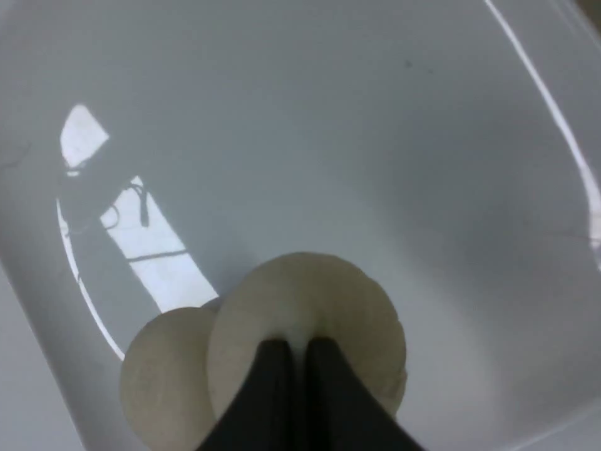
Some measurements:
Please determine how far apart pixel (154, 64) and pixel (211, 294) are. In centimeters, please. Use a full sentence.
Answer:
As the crow flies, pixel (154, 64) to pixel (211, 294) is 10.1 cm.
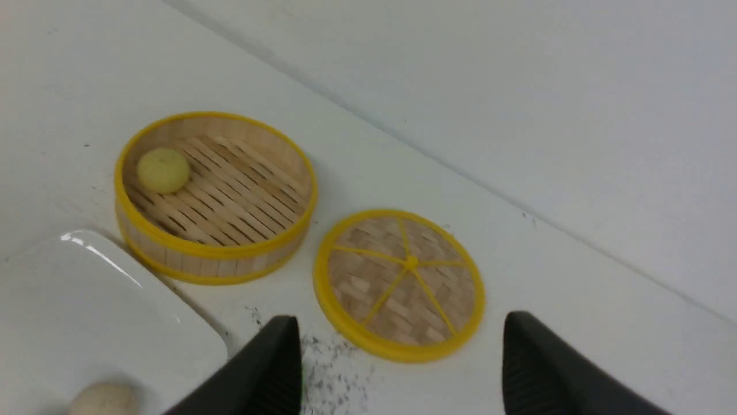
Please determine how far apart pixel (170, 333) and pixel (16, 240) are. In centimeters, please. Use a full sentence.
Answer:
As the crow flies, pixel (170, 333) to pixel (16, 240) is 19.8 cm.
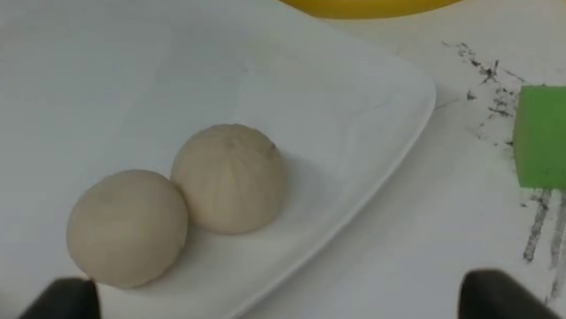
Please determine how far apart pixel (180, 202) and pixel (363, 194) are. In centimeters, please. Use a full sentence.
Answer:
As the crow flies, pixel (180, 202) to pixel (363, 194) is 8.4 cm.
